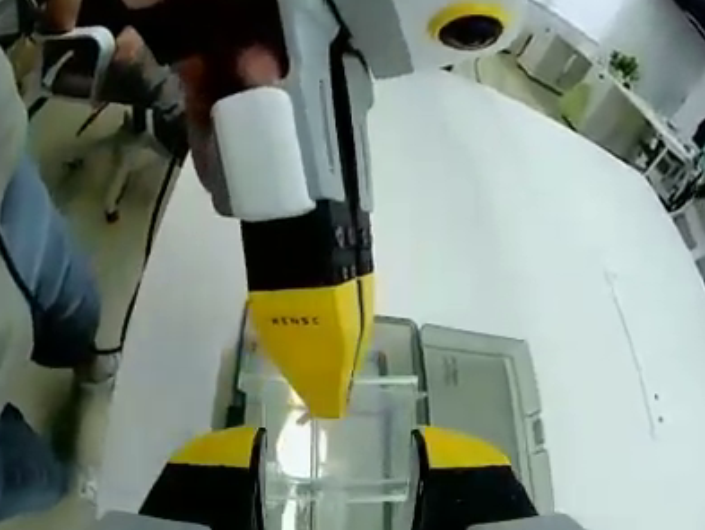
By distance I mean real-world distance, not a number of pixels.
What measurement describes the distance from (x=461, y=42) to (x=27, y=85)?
1.903 metres

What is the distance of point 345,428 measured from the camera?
0.244 meters

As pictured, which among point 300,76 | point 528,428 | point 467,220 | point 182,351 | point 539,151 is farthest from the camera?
point 539,151

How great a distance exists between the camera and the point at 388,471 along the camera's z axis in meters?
0.234

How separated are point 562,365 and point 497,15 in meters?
0.357

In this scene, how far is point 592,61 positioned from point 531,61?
873mm

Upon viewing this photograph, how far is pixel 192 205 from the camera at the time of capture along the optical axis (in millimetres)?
308

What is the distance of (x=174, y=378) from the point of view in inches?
8.80

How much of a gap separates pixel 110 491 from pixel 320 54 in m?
0.250

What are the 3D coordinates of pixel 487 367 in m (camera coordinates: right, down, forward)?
(0.112, 0.084, 0.291)

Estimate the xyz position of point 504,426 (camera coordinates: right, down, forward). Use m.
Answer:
(0.127, 0.132, 0.273)

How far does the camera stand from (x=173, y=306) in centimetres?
25.2

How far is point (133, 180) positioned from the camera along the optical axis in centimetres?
119.1

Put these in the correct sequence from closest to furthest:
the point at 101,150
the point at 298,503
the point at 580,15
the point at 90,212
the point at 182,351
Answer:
the point at 298,503 → the point at 182,351 → the point at 90,212 → the point at 101,150 → the point at 580,15

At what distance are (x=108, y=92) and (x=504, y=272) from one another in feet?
3.171

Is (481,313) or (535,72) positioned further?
(535,72)

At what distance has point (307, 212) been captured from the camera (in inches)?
3.67

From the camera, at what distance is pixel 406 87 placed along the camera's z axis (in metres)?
0.592

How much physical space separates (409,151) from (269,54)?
0.406 m

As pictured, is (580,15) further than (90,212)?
Yes

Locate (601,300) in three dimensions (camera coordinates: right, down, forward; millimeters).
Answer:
(345, 49, 439)

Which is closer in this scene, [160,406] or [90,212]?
[160,406]

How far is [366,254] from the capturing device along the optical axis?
0.444 feet
